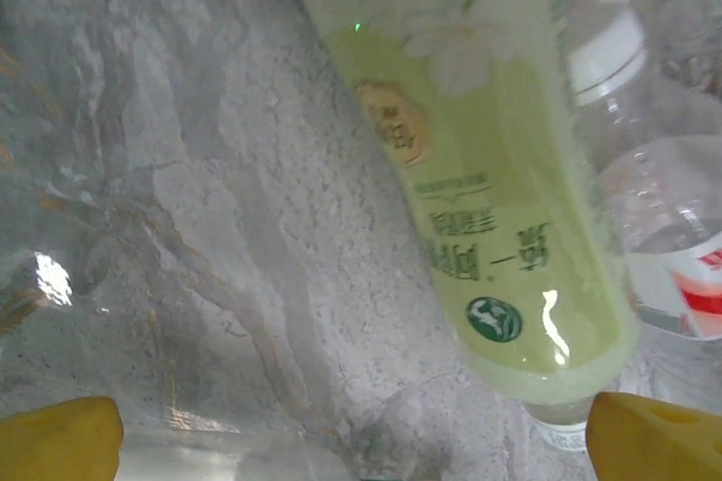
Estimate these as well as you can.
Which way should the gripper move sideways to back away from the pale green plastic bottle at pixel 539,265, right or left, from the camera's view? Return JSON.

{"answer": "left"}

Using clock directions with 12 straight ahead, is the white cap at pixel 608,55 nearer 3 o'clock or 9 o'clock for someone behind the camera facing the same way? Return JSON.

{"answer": "3 o'clock"}

